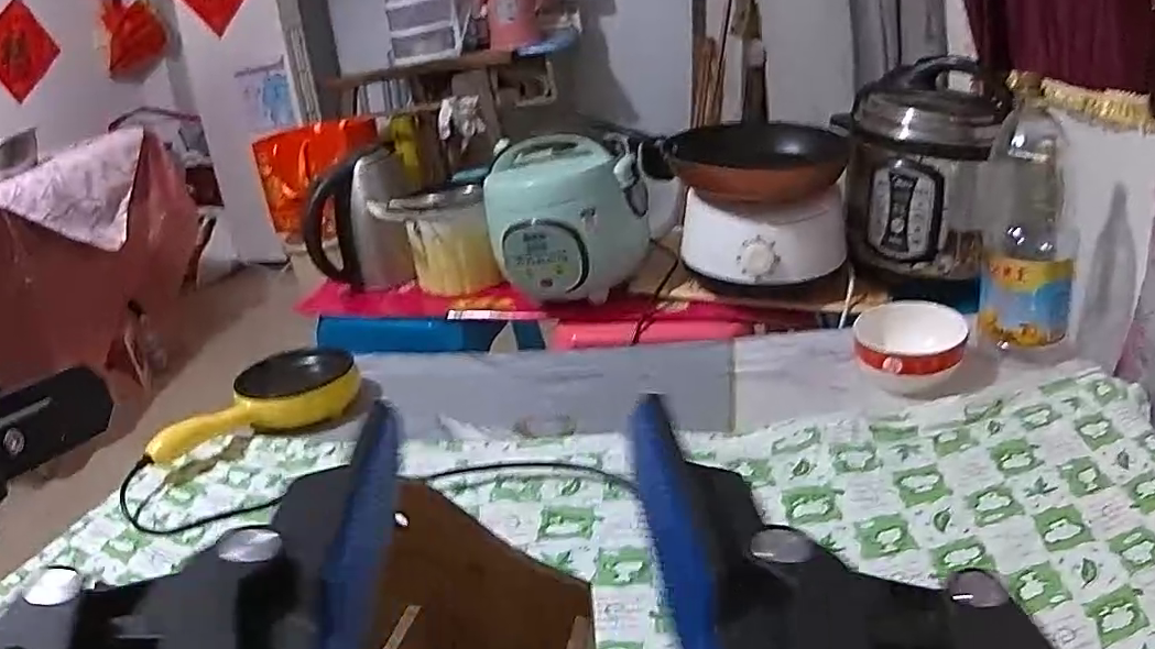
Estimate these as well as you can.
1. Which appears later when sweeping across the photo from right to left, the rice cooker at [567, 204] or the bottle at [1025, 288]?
The rice cooker
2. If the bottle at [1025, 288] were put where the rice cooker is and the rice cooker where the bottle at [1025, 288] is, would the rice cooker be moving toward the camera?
Yes
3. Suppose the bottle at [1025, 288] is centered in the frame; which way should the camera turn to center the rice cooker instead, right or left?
Left
